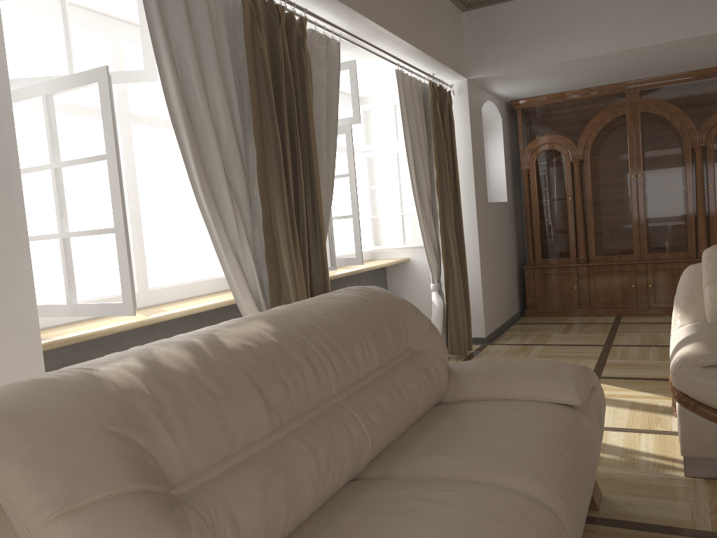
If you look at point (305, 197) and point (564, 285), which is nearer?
point (305, 197)

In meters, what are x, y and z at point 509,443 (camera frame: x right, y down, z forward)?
(0.44, 0.50, 1.80)

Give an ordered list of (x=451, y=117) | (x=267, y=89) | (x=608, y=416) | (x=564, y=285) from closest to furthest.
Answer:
(x=267, y=89) → (x=608, y=416) → (x=451, y=117) → (x=564, y=285)

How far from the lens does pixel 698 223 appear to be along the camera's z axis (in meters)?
5.89

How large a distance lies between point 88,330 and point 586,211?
5234mm

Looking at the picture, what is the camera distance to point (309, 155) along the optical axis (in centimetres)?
305

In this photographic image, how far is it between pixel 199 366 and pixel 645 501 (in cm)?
187

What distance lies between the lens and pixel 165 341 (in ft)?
5.09

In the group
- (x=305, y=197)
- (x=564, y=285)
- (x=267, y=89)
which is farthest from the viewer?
(x=564, y=285)

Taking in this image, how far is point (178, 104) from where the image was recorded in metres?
2.34

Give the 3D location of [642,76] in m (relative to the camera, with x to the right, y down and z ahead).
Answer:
(2.68, -1.81, 5.85)

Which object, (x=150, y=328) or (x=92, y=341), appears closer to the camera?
(x=92, y=341)

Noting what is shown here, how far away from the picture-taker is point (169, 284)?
345cm

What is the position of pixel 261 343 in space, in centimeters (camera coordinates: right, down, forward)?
(-26, 20, 165)

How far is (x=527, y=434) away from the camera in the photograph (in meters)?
1.86

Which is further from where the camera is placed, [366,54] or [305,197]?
[366,54]

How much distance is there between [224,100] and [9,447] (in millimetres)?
1835

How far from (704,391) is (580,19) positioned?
11.3 feet

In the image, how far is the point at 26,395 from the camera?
115 cm

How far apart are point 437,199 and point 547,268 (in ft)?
6.80

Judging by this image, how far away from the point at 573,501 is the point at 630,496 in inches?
39.2

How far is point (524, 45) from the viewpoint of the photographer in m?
5.07

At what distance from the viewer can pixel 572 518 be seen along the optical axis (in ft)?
5.11
